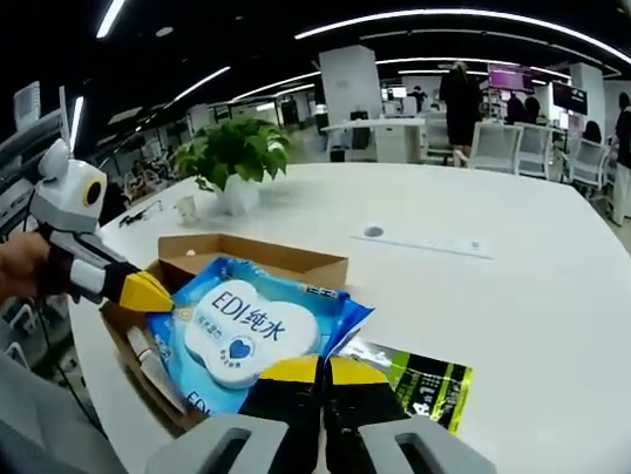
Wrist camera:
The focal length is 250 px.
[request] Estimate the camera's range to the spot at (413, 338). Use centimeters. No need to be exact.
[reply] 27 centimeters.
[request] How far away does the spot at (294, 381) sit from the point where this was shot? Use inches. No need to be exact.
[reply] 3 inches.
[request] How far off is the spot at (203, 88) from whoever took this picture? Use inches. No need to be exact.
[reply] 199 inches.
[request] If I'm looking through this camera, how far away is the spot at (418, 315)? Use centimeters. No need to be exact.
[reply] 30 centimeters.
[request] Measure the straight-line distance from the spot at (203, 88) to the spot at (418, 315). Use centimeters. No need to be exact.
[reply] 684 centimeters.
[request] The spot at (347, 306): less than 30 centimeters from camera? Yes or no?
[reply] Yes.
